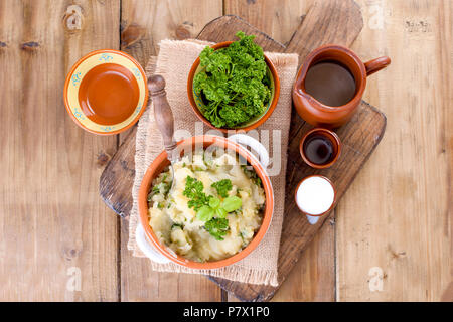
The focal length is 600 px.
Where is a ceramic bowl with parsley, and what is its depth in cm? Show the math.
Position in the image: (206, 203)
Edge pixels: (139, 245), (264, 168)
Size in the image = sqrt((264 - 139)^2 + (245 - 168)^2) = 147 px
True size: about 20.4 cm
Depth = focal length * true size / size in the image = 600 * 20.4 / 147 = 83.3 cm
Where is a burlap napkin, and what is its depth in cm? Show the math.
Position in the image: (186, 121)
Edge pixels: (184, 40), (253, 282)
Size in the image = sqrt((253 - 184)^2 + (282 - 40)^2) = 252 px
True size: about 38.7 cm
Depth = focal length * true size / size in the image = 600 * 38.7 / 252 = 92.1 cm
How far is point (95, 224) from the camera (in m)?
1.01
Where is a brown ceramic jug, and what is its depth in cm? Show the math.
Position in the image: (356, 86)
Edge pixels: (302, 118), (383, 56)
Size in the image = sqrt((383 - 302)^2 + (118 - 56)^2) = 102 px
True size: about 14.2 cm
Depth = focal length * true size / size in the image = 600 * 14.2 / 102 = 83.5 cm
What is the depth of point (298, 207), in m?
0.91
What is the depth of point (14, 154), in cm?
102.2
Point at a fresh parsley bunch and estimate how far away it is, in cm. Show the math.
Position in the image: (234, 83)
Edge pixels: (223, 127), (243, 32)
Size in the image = sqrt((243 - 223)^2 + (127 - 32)^2) = 97 px
True size: about 13.4 cm
Depth = focal length * true size / size in the image = 600 * 13.4 / 97 = 82.9 cm
